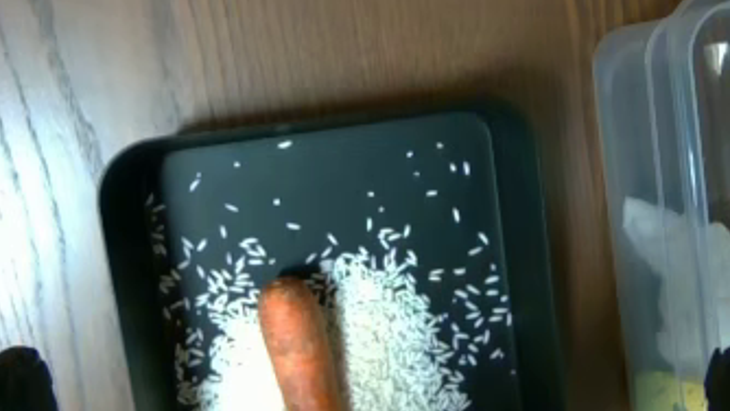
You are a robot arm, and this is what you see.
The black tray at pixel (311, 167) is located 10 in from the end effector's fingertips.
The gap between the jaw tips and the carrot is about 9 in.
